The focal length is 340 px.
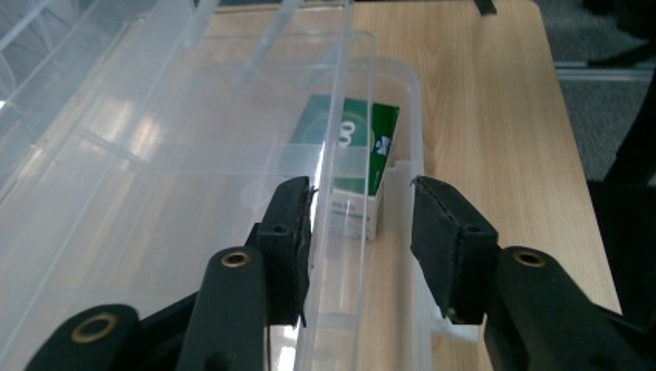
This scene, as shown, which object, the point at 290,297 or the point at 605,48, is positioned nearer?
the point at 290,297

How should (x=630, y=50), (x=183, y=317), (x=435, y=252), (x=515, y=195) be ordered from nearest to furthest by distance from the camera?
(x=183, y=317) < (x=435, y=252) < (x=515, y=195) < (x=630, y=50)

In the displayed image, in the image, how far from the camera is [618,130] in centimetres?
101.3

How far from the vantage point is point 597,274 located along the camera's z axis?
0.253 meters

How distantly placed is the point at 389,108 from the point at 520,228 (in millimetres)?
149

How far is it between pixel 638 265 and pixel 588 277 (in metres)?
0.098

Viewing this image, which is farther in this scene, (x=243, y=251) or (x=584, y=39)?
(x=584, y=39)

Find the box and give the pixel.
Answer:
(341,232)

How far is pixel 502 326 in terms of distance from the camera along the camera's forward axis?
0.067 metres

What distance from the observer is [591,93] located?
1098mm

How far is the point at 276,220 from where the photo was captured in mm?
80

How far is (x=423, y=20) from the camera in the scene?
17.74 inches

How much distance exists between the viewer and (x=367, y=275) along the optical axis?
276 millimetres

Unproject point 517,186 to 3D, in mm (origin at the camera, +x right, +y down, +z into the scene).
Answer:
(170, 1, 300)

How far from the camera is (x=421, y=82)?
1.271ft

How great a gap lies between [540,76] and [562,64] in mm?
1039

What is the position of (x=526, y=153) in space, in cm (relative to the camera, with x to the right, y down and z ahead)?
(18.8, -3.0, 31.8)
